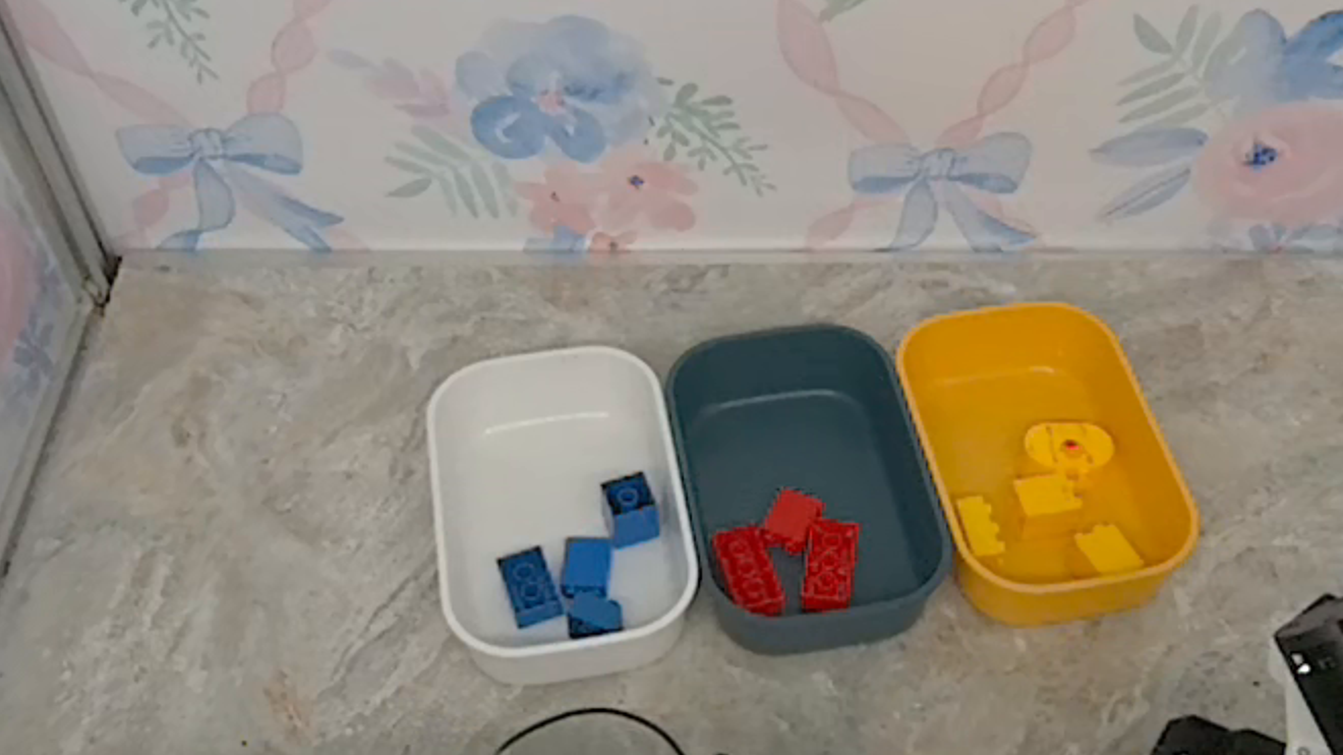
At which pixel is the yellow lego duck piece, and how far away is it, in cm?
(1061, 456), 107.0 cm
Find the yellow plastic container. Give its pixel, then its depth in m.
(1059, 487), 1.052 m
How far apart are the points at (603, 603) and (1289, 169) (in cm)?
64.8
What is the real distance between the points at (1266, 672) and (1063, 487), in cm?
17.9
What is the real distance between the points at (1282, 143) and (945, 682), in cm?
52.0
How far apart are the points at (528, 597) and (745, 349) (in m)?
0.237
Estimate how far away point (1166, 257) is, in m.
1.249
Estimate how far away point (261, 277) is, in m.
1.220
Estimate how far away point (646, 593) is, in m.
1.024
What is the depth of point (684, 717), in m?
0.980
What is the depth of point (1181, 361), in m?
1.174
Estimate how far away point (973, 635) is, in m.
1.018
